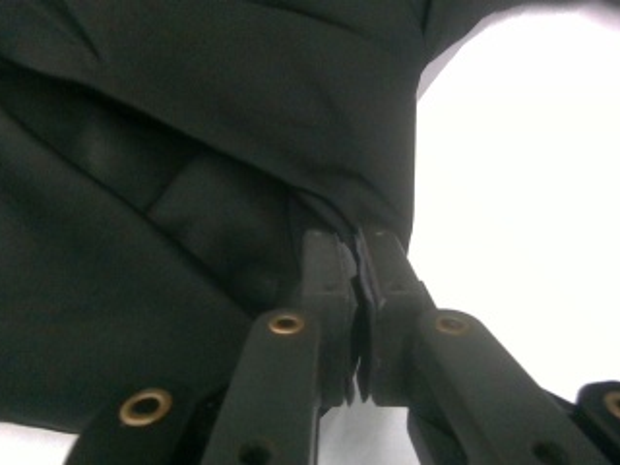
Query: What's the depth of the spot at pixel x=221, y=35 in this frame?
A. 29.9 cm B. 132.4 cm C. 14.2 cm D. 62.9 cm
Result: C
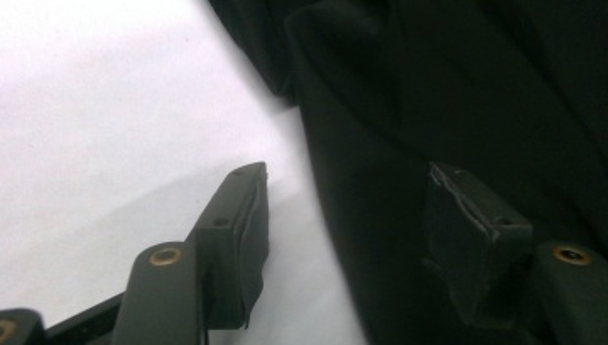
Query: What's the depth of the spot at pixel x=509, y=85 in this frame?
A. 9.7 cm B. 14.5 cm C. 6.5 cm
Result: B
